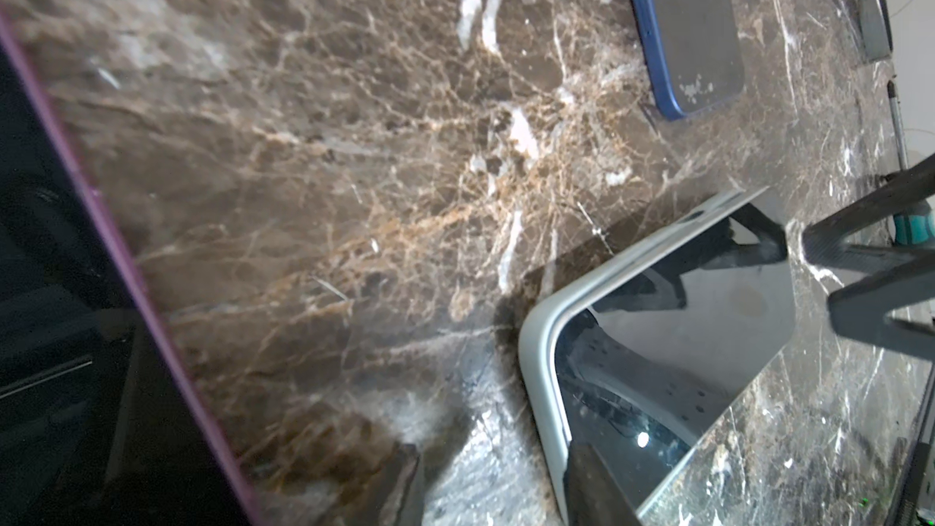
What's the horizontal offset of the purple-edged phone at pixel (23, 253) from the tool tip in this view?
About 2.7 inches left, I think.

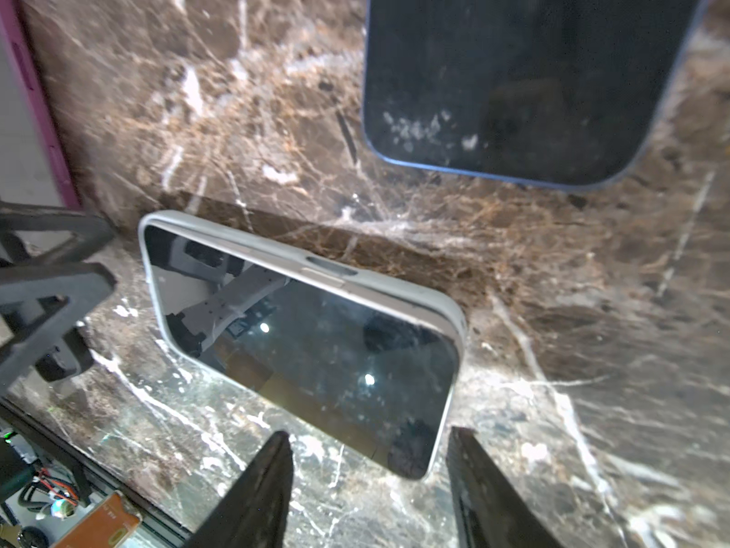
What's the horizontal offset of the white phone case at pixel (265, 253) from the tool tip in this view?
About 1.6 inches left, I think.

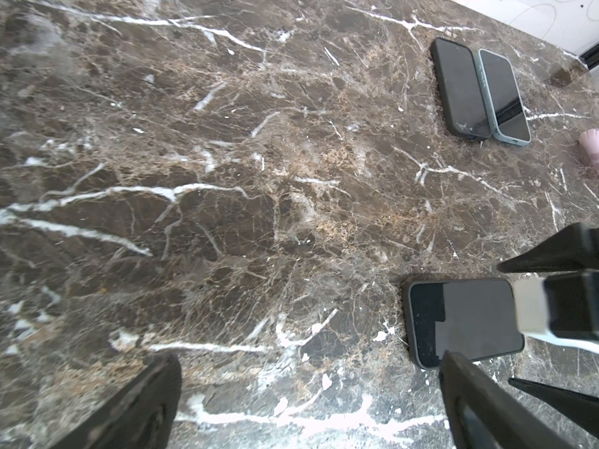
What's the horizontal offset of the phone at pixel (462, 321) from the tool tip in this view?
About 6.1 inches right, I think.

